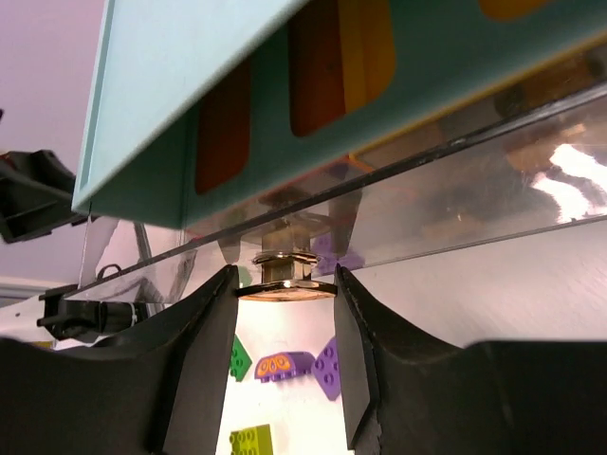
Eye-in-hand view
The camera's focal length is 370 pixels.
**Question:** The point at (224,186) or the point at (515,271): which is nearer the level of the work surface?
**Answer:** The point at (515,271)

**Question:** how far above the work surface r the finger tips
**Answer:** 18.6 centimeters

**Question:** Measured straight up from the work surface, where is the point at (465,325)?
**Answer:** 0.0 centimeters

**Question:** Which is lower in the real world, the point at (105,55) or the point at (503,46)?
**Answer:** The point at (503,46)

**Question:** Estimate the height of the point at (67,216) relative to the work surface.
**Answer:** 20.5 centimeters

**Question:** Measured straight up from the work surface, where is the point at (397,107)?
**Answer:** 15.9 centimeters

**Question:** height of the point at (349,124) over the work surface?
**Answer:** 15.9 centimeters

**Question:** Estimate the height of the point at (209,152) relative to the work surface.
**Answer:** 16.0 centimeters

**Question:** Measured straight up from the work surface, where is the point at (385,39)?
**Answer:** 16.0 centimeters

